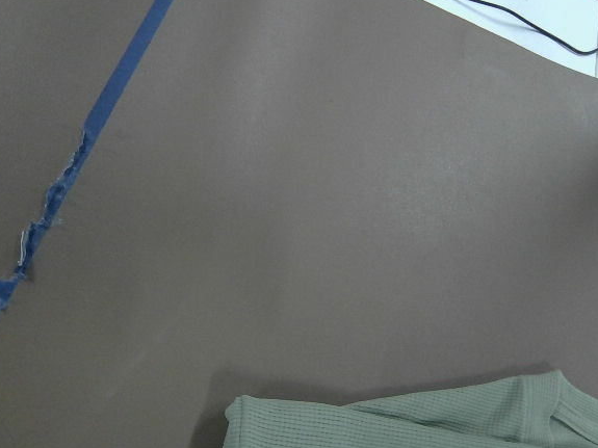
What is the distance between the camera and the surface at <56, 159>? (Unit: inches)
10.1 in.
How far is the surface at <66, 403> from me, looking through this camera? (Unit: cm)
22.2 cm.
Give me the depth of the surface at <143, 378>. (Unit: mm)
234 mm.
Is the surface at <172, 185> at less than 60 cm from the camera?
Yes.
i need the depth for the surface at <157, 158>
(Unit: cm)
27.1 cm.
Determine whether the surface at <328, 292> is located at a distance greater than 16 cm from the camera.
Yes.
